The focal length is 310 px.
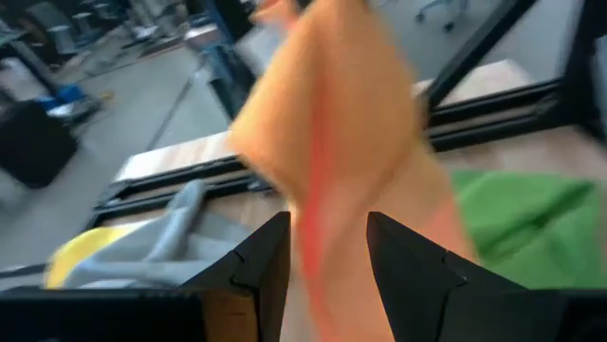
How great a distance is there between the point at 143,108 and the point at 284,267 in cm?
367.5

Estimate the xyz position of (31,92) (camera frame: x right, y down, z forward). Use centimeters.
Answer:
(-304.3, -89.9, 337.4)

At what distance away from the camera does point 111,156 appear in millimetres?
2705

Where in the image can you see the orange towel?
(332,124)

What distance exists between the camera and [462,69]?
0.339 meters

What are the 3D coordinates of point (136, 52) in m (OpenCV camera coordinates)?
(-2.449, -1.744, 4.395)

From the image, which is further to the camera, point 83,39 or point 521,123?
point 83,39

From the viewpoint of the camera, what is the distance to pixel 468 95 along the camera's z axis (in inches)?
18.86

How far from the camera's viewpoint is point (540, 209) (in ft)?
0.935

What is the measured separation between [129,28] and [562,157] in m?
5.136

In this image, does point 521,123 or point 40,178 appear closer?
point 521,123

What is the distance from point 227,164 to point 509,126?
1.361ft

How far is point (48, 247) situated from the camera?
2.049 m

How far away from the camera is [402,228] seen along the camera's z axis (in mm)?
91

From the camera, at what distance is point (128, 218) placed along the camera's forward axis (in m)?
0.519

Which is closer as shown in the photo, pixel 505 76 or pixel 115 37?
pixel 505 76

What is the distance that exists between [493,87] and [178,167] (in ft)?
1.841

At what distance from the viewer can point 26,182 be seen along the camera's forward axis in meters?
2.691
